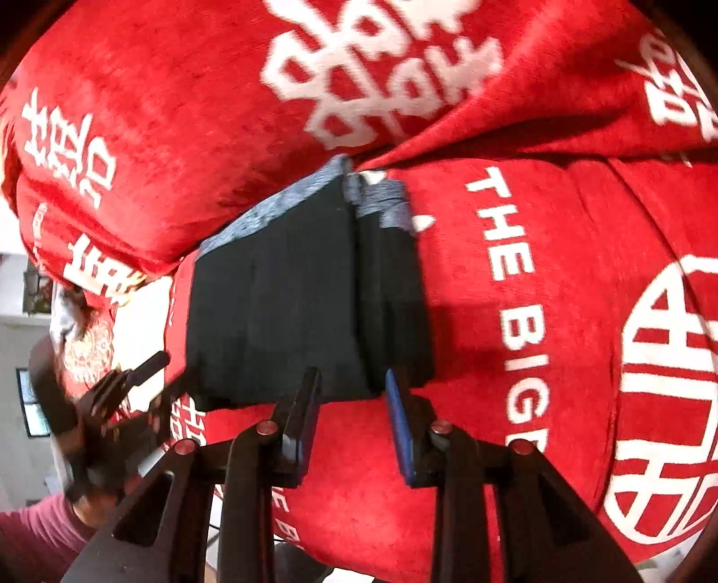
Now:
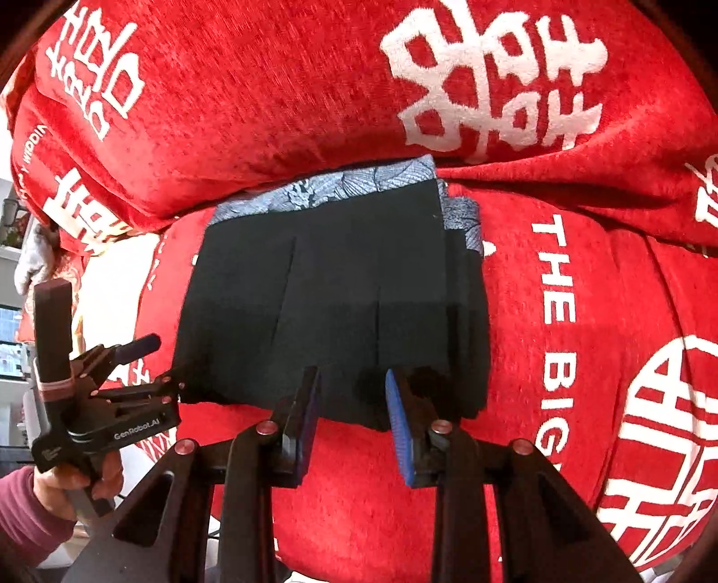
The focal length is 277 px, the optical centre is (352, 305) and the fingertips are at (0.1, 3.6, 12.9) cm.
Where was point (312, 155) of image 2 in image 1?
[262, 182]
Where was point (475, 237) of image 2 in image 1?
[397, 215]
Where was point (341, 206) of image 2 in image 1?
[280, 222]
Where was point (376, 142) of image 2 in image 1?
[302, 156]
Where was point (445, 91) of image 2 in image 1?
[332, 94]
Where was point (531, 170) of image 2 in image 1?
[444, 132]
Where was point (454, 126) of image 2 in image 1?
[358, 119]
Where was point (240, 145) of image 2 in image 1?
[203, 190]
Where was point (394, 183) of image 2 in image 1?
[312, 189]
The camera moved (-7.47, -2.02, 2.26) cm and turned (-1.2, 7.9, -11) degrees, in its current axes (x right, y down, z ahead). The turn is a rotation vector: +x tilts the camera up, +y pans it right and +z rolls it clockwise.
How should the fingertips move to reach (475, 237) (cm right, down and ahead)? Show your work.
Same point in image 1: (397, 215)
Lens distortion: too large to triangulate
Depth by eye ≈ 19.5 cm
Right of the camera ≈ 9.6 cm
Down from the camera ≈ -5.3 cm
From the fingertips = (right, down, depth) − fingertips = (9.6, -5.3, 19.5) − (0.1, 3.6, 12.9) = (9.5, -8.9, 6.6) cm
Between the fingers? no
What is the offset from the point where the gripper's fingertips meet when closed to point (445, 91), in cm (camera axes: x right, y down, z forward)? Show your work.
Same point in image 1: (332, 94)
Lens distortion: too large to triangulate
Depth by eye ≈ 14.6 cm
Right of the camera ≈ 6.7 cm
Down from the camera ≈ -15.5 cm
From the fingertips = (right, down, depth) − fingertips = (6.7, -15.5, 14.6) − (0.1, 3.6, 12.9) = (6.6, -19.1, 1.7) cm
Between the fingers? no
